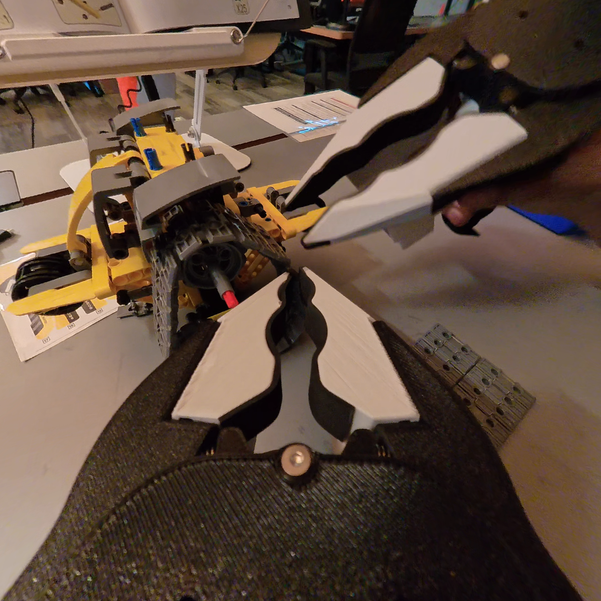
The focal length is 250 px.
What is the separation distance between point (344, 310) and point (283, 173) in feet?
1.097

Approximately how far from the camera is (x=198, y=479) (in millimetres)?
49

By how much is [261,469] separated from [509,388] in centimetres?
20.7

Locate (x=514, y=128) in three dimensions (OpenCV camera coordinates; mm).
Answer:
(87, -70, 103)

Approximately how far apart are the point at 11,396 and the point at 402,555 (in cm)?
24.6

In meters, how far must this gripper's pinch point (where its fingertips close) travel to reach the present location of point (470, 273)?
0.203

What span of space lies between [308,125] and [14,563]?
0.621m

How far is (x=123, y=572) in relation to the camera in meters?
0.039

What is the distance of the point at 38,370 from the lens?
18.0cm

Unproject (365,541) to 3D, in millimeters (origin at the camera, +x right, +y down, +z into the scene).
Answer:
(11, 40, 42)

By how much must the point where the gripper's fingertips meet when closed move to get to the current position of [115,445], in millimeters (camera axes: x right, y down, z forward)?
(-42, 48, -95)

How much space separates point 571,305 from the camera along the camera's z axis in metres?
0.234

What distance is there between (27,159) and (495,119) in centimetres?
56.6

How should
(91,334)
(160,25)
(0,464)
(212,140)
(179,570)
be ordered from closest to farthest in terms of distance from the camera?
1. (179,570)
2. (0,464)
3. (91,334)
4. (160,25)
5. (212,140)

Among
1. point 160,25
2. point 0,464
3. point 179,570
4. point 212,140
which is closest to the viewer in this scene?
point 179,570

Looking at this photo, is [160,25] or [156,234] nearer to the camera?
[156,234]

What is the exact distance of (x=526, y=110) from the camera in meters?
0.102

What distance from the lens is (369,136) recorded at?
13.1 centimetres

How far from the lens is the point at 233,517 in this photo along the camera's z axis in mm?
44

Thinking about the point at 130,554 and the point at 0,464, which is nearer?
the point at 130,554

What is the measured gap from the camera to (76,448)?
5.96 inches

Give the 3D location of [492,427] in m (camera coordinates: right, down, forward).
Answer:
(0.124, 0.082, 0.163)

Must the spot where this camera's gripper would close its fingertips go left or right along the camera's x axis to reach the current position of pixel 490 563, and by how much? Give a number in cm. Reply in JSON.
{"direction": "right", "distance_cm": 3.0}

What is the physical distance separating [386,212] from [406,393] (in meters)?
0.085

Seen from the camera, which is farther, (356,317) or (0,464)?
(0,464)

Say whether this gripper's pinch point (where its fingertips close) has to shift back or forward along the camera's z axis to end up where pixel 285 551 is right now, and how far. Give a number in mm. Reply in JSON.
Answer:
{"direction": "back", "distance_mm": 112}

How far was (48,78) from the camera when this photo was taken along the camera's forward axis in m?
0.208
